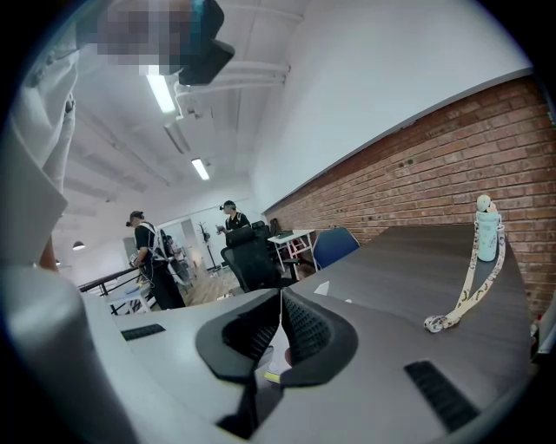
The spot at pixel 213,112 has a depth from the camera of 192 centimetres.
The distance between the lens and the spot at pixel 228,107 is 190 centimetres.
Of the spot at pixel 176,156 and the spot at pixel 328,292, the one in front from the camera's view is the spot at pixel 328,292.
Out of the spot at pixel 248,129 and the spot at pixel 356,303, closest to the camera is the spot at pixel 356,303.
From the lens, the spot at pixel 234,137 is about 285 centimetres away.
